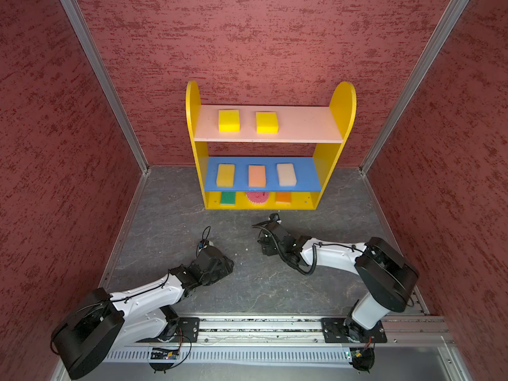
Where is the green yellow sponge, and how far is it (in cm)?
(227, 198), 107.1 cm
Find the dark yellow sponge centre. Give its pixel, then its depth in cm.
(225, 176), 98.0 cm
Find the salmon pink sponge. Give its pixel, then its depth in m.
(257, 173), 0.983 m
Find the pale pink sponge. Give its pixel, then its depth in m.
(287, 173), 0.991 m
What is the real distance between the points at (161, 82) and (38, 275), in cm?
75.4
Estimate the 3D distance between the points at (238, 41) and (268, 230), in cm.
65.3
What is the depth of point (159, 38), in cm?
79.7
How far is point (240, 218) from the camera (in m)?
1.037
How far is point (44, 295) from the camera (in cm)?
64.5
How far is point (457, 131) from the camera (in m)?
0.738
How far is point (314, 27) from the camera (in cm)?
76.5
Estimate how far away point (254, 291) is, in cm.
83.7
